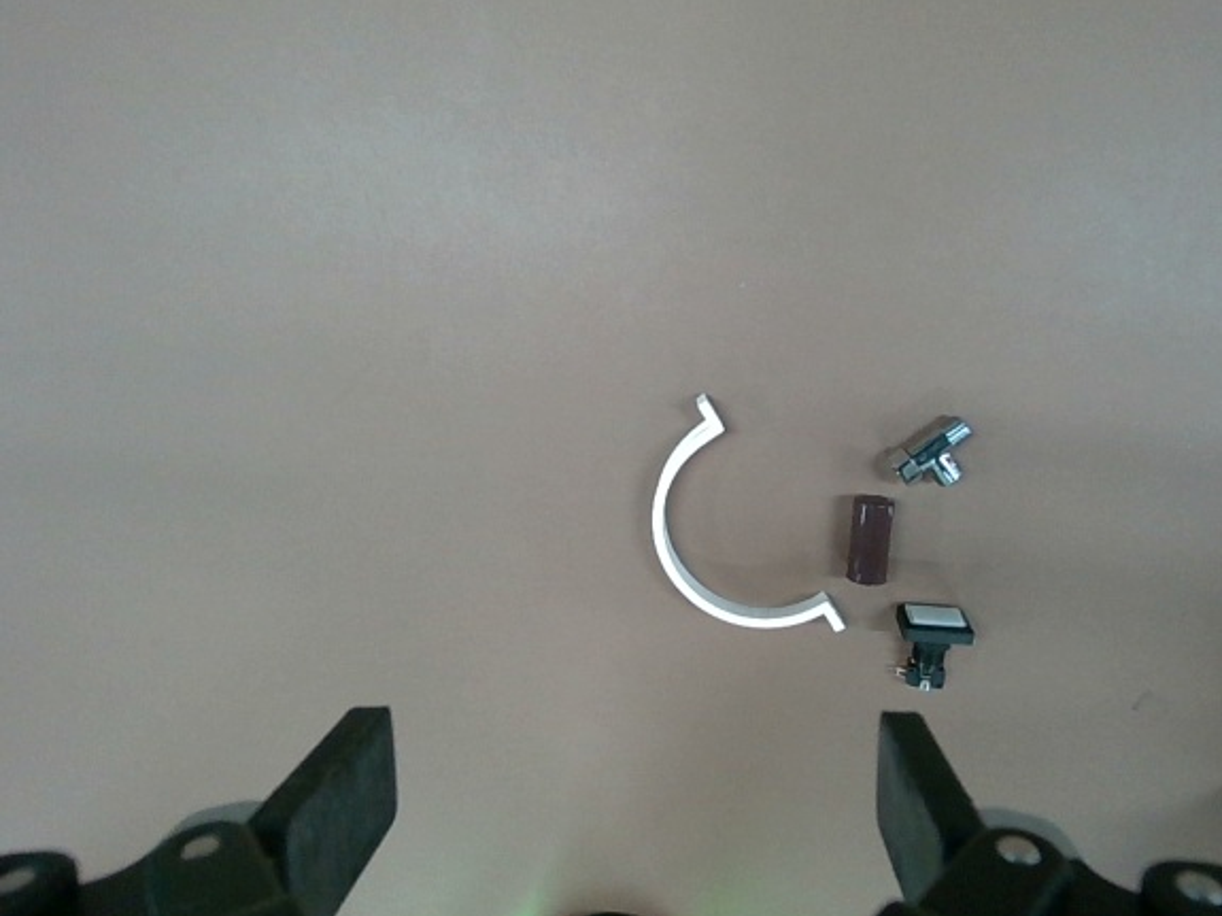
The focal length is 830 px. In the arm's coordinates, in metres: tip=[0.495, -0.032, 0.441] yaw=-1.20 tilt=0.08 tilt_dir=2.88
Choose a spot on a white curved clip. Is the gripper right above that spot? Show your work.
White curved clip: at (710, 428)
Where the gripper would land: (699, 444)
Gap right in the picture ≈ 0.009 m
Gap up in the picture ≈ 0.012 m
Picture right, in the arm's axes = (cos(yaw), sin(yaw)) = (cos(-1.20), sin(-1.20)) = (0.362, -0.932)
Picture up, in the arm's axes = (-sin(yaw), cos(yaw)) = (0.932, 0.362)
Move = gap right * picture right + gap up * picture up = 0.009 * (0.362, -0.932) + 0.012 * (0.932, 0.362) = (0.014, -0.004) m
New position = tip + move = (0.495, -0.032) + (0.014, -0.004) = (0.509, -0.036) m
Length of the move = sqrt(0.014^2 + (-0.004)^2) = 0.015 m
Lined up (within 0.02 m)? 0.015 < 0.02, so yes
